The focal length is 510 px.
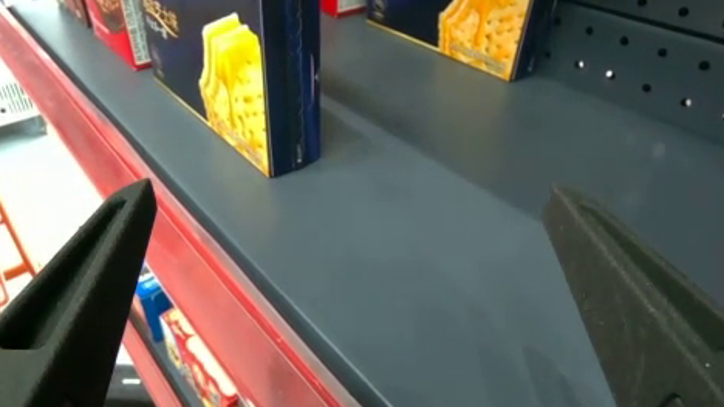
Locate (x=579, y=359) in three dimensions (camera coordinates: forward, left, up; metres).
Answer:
(0.214, -0.088, -0.064)

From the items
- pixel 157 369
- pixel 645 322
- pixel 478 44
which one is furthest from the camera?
pixel 157 369

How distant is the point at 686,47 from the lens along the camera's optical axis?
1.180 ft

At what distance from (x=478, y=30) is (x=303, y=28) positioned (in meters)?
0.212

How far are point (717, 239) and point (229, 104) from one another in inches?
10.70

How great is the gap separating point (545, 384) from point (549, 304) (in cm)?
4.3

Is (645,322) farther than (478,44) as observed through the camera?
No

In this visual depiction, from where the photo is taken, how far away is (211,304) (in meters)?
0.245

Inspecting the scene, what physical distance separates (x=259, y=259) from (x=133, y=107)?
17.1cm

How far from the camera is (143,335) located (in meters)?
0.613

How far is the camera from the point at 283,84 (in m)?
0.259

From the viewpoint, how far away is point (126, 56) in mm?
385

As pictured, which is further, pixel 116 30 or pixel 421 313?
pixel 116 30

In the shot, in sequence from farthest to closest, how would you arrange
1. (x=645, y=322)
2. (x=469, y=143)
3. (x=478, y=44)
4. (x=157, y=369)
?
(x=157, y=369) → (x=478, y=44) → (x=469, y=143) → (x=645, y=322)

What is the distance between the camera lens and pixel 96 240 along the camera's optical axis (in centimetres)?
9.5

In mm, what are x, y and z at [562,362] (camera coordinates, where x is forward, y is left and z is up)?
(213, -81, -65)

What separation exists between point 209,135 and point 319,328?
163 millimetres

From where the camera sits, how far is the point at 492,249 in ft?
0.855

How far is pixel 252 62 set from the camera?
256mm

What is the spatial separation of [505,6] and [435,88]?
0.259 ft

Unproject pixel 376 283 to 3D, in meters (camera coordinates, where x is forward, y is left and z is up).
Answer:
(0.238, -0.006, -0.038)

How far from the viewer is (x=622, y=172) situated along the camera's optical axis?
0.320 meters

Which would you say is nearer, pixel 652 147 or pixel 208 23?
pixel 208 23
